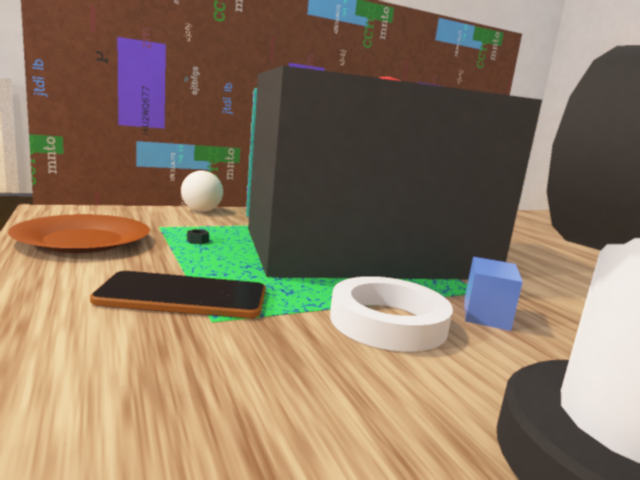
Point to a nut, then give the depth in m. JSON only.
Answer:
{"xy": [198, 236], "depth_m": 0.596}

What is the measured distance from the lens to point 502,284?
43.8 centimetres

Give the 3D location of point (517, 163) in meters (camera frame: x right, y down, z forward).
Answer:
(0.232, -0.090, 0.548)

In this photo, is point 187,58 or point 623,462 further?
point 187,58

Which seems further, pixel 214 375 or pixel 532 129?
pixel 532 129

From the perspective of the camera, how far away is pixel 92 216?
62.7cm

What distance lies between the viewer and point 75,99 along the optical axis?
0.909 metres

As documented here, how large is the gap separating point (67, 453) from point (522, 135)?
524 millimetres

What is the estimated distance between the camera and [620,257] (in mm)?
231

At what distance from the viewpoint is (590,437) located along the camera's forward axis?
243 millimetres

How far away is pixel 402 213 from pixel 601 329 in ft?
0.997

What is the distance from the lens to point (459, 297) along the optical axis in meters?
0.519

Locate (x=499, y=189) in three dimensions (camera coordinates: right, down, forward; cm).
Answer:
(21.2, -6.0, 55.2)

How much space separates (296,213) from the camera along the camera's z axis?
1.638 feet

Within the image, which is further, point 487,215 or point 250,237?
point 250,237

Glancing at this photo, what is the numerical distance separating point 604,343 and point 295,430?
175 mm

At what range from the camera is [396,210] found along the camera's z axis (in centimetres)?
52.7

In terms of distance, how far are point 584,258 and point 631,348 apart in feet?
1.929
